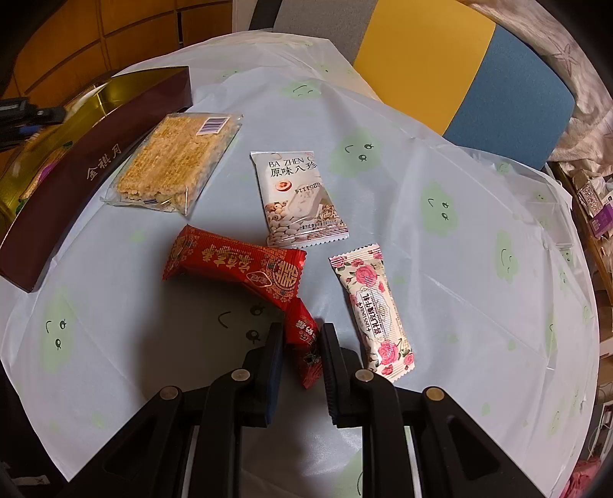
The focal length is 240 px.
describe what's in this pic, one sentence A black gripper is at a small red packet on a pale table cover with smiley faces, with other wrapped snacks around it and an open dark red box with a gold interior at the left.
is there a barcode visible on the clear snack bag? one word Yes
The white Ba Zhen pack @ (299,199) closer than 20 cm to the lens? yes
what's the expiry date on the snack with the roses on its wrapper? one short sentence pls I can't tell its expiry date from this photo.
